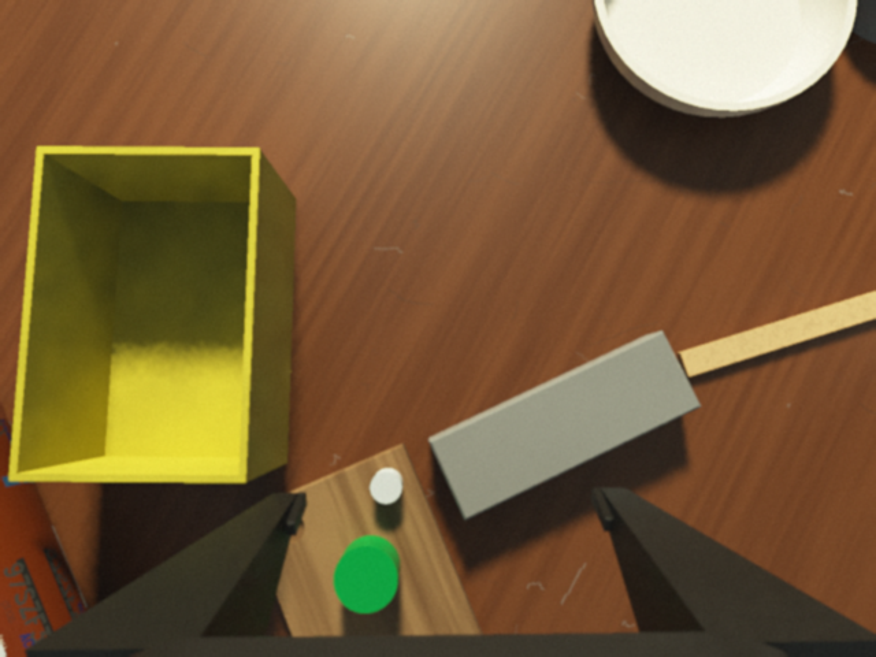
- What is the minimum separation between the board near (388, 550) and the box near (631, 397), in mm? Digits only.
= 11
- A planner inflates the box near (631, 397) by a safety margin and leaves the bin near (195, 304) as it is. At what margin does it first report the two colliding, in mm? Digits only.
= 58
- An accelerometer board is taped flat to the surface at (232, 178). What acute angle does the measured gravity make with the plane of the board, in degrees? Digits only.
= 0
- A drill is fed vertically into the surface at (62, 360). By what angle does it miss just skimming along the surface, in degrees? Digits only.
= 0
